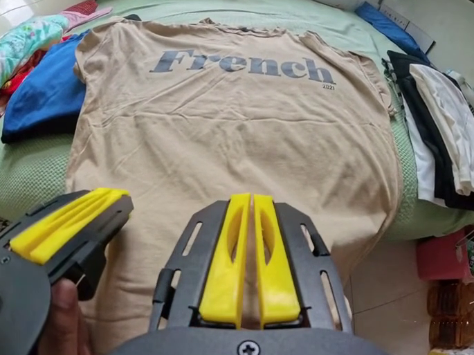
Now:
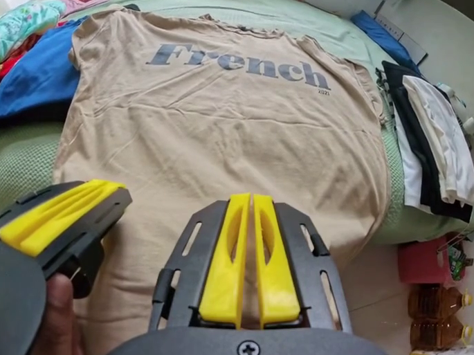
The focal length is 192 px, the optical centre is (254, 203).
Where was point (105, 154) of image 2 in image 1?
[113, 162]
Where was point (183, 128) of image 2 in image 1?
[187, 132]
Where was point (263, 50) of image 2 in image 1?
[265, 50]
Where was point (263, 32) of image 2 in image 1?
[264, 32]
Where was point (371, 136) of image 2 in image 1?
[380, 129]
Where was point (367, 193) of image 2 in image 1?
[377, 188]
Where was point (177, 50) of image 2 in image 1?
[179, 56]
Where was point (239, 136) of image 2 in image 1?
[242, 137]
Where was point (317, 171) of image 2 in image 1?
[323, 168]
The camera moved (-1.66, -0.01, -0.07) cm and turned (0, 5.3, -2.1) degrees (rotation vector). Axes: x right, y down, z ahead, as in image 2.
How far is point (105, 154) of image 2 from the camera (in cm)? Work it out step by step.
In image 1: (113, 162)
Lens distortion: too large to triangulate
Depth ≈ 20.4 cm
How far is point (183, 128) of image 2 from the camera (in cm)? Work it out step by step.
In image 1: (187, 132)
Lens distortion: too large to triangulate
Depth ≈ 24.2 cm
